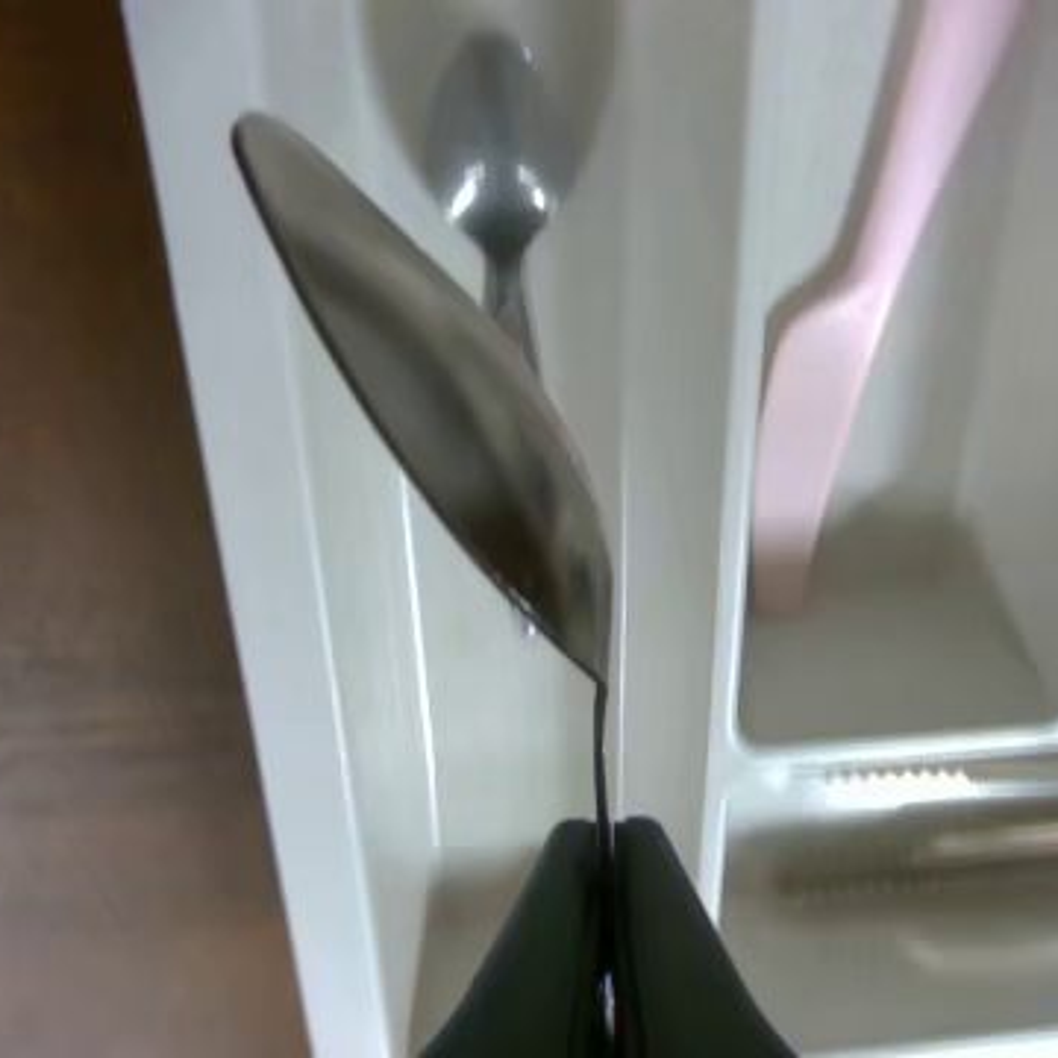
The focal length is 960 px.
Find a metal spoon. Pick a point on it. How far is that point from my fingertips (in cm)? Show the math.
Where the fingertips would meet: pixel (607, 869), depth ≈ 9.5 cm
Metal spoon: pixel (501, 166), depth ≈ 18.8 cm
Forward = object depth - fingertip depth = 18.8 - 9.5 = 9.3 cm
Right of the fingertips ≈ -2.2 cm
Down from the fingertips ≈ -10.6 cm
Distance = √(forward² + right² + down²) = √(9.3² + (-2.2)² + (-10.6)²) = 14.3 cm
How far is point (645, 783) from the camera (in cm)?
23.5
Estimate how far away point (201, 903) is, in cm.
26.4
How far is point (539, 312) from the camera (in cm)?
20.3
